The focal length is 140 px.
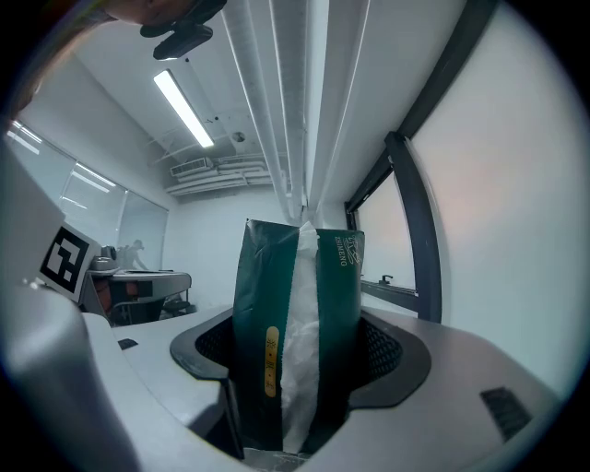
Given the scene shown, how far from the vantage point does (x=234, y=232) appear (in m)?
2.636

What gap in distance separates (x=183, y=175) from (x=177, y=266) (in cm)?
191.2

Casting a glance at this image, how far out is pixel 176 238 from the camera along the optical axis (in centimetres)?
257.2

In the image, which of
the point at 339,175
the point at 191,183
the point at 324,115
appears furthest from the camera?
the point at 191,183

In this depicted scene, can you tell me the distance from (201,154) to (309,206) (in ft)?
8.254

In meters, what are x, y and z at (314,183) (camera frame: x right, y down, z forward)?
(0.232, -0.621, 1.553)

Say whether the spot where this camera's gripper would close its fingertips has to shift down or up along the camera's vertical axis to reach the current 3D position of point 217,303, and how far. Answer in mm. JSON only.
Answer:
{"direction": "down", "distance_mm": 1263}

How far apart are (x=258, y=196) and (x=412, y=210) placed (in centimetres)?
270.2

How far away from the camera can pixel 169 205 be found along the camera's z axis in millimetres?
2495

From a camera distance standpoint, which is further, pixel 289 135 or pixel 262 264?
pixel 289 135

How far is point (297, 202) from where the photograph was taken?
1.897m

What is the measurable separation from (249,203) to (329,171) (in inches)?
80.97

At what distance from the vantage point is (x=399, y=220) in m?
0.720

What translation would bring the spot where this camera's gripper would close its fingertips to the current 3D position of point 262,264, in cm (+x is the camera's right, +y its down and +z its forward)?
(-1.2, -3.7, -2.6)

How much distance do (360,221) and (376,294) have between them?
2.220 ft

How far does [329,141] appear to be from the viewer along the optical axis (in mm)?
953

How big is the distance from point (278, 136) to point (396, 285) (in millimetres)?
2554

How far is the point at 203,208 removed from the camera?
108.05 inches

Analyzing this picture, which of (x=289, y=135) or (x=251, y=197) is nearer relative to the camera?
(x=289, y=135)

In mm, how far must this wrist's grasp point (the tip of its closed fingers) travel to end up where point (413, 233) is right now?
704

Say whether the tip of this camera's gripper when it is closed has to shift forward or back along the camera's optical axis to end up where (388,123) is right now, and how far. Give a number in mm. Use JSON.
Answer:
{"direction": "forward", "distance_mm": 439}

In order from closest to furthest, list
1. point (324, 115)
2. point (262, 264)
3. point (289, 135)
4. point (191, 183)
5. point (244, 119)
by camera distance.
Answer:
point (262, 264)
point (324, 115)
point (289, 135)
point (244, 119)
point (191, 183)

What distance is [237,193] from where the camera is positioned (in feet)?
9.231

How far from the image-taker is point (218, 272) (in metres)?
2.489

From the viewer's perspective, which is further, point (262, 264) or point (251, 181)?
point (251, 181)

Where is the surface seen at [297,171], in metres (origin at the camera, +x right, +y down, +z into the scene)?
(0.023, -0.624, 1.257)

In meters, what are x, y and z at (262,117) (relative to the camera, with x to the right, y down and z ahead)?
(-0.206, -0.755, 0.708)
